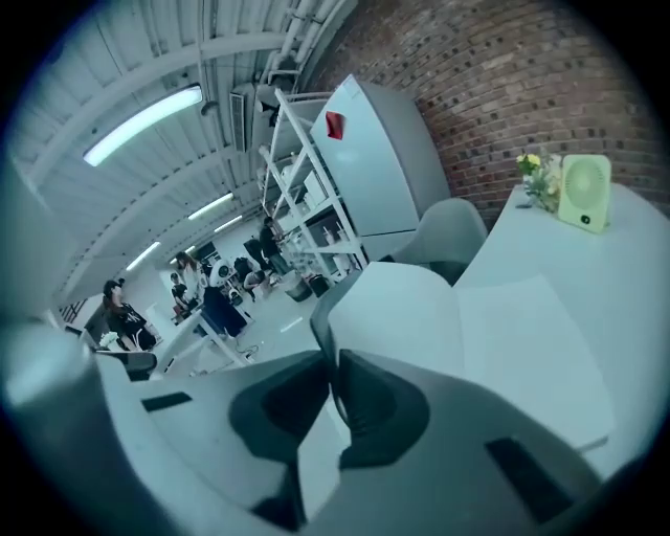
**Who's farther from the camera here, the spot at 410,231 or the spot at 381,127?**
The spot at 410,231.

**please estimate depth for the spot at 288,330
(in centimetres) Roughly is fine.**
~182 centimeters.

**Estimate the true distance between the spot at 288,330 and the spot at 443,182. (in centimetres) Roughly is fine.**
~208 centimeters.

**Which one is deeper in the image, the spot at 443,182 or the spot at 298,163?**
The spot at 298,163.

**How far from the camera would you say the spot at 430,182 is? (in centimetres) Roughly is fine.**
~77 centimeters.

**what depth is the spot at 326,177 at
(in centimetres) Roughly is fine.**
~104 centimeters.

